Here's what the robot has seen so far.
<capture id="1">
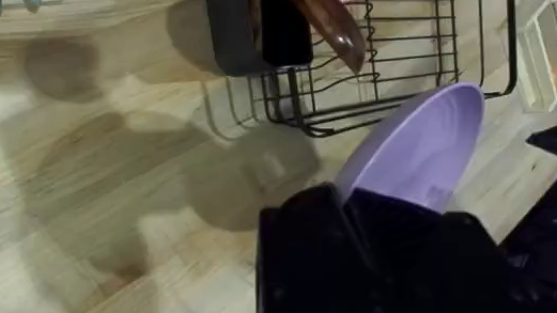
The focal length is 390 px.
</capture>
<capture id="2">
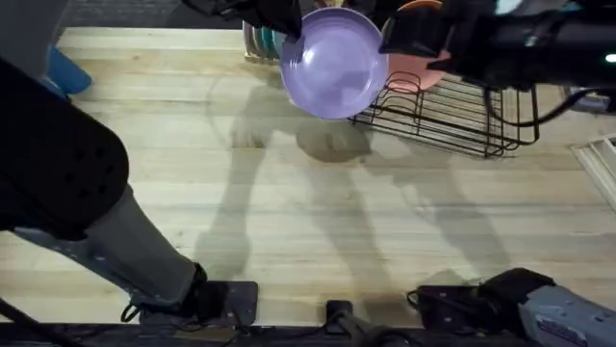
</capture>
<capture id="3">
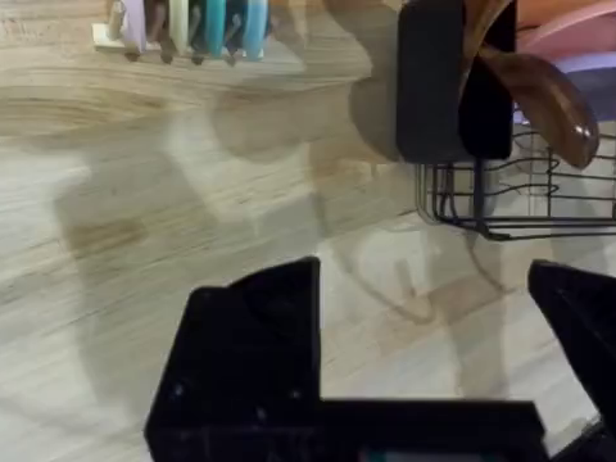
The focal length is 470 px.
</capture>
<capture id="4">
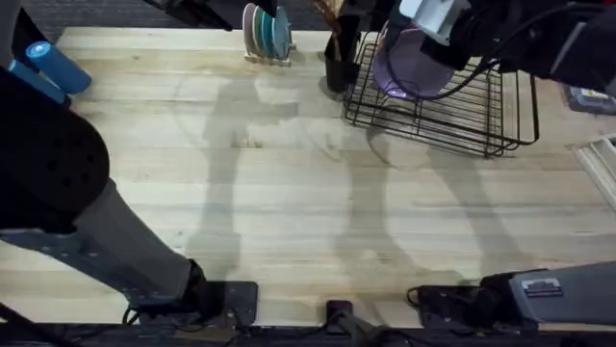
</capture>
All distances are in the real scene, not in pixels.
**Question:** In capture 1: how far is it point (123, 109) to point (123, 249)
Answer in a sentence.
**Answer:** Taking depth into account, point (123, 109) and point (123, 249) are 5.4 in apart.

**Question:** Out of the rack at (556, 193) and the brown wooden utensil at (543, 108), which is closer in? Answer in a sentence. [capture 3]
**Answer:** Of the rack at (556, 193) and the brown wooden utensil at (543, 108), nearest the camera position is the brown wooden utensil.

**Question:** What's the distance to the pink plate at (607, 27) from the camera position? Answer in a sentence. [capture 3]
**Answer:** The camera sees the pink plate at (607, 27) at a depth of 17.3 in.

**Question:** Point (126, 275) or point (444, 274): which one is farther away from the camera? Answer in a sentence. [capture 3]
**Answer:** Between point (126, 275) and point (444, 274), the more distant from the lens is point (444, 274).

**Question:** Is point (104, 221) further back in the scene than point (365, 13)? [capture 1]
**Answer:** No

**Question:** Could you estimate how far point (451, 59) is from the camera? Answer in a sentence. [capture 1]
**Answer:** The depth of point (451, 59) is 25.8 in.

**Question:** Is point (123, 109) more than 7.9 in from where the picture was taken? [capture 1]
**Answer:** Yes

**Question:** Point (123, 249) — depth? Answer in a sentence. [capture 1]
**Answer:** Point (123, 249) is at a depth of 14.6 in.

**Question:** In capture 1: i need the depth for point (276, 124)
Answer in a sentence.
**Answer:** Point (276, 124) is at a depth of 18.4 in.

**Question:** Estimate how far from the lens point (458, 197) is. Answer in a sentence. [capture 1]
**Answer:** Point (458, 197) lies at roughly 27.0 in from the camera.

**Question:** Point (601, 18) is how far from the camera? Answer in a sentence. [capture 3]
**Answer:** The distance from the camera to point (601, 18) is 16.7 in.

